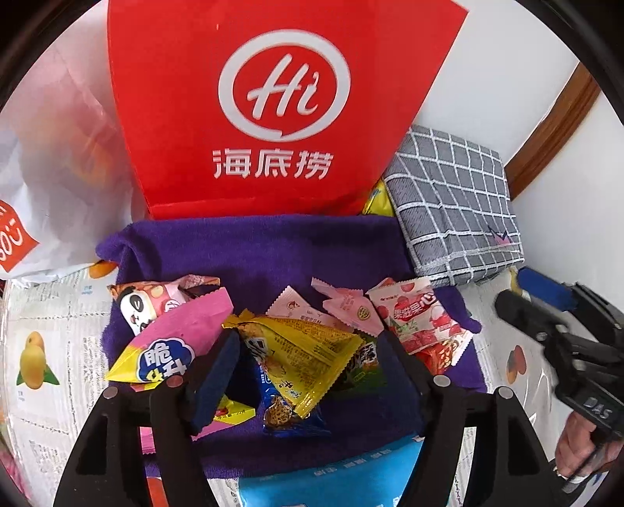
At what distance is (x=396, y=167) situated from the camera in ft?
0.81

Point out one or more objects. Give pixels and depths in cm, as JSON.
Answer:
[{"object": "yellow snack packet", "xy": [300, 351], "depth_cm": 13.9}, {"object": "purple towel", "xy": [265, 250], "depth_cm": 22.6}]

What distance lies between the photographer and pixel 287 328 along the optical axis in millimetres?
139

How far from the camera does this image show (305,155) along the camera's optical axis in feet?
0.56

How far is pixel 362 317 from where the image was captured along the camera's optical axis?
0.17 metres

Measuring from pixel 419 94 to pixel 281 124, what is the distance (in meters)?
0.11

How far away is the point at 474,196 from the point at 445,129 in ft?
0.39

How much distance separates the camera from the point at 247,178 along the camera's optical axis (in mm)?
181

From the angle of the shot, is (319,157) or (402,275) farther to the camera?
(402,275)

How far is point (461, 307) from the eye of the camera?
218 mm

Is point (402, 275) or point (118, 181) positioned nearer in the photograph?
point (118, 181)

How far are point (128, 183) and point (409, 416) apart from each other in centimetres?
26.7

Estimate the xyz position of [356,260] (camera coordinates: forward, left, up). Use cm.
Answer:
(24.9, -5.2, 1.0)

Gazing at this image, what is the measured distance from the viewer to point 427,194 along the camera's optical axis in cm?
25.3

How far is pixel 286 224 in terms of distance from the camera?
220mm

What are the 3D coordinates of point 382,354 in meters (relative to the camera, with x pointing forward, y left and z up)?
(0.104, -0.036, -0.040)

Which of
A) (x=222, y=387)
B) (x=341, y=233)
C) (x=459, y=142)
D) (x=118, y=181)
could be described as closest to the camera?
(x=222, y=387)

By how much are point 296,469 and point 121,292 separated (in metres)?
0.17
